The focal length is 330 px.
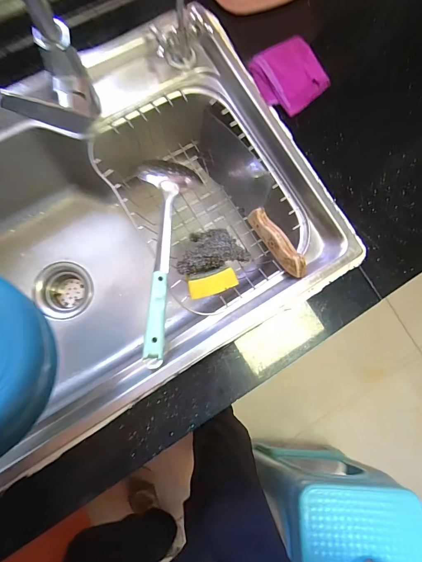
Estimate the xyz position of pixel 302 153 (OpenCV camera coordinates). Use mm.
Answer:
(135, -188, 487)

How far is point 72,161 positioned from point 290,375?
3.453 ft

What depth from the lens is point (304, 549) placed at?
642 mm

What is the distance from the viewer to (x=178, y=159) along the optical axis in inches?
23.42

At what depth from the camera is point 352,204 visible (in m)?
0.49

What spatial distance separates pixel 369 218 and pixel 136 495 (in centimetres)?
104.0

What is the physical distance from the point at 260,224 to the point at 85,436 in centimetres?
36.5

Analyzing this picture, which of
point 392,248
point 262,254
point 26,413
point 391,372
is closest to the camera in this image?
point 26,413

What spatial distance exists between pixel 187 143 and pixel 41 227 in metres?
0.33

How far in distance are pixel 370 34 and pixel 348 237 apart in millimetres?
436

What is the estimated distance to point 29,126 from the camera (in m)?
0.47

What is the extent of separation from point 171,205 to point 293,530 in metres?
0.68

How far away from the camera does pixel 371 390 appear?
127.0 cm

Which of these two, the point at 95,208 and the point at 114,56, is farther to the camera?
the point at 95,208

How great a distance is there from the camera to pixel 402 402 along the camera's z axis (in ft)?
4.20

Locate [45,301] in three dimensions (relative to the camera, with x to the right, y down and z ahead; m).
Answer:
(-0.322, 0.039, 0.643)

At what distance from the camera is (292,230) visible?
0.50 meters

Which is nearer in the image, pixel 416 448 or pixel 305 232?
pixel 305 232

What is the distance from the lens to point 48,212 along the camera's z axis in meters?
0.65

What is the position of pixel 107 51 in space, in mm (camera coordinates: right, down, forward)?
(-155, -345, 497)

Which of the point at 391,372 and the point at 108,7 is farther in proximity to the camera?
the point at 391,372

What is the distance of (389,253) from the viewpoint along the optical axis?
0.49 metres

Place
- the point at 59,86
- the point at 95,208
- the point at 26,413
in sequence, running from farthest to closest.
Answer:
the point at 95,208 → the point at 59,86 → the point at 26,413
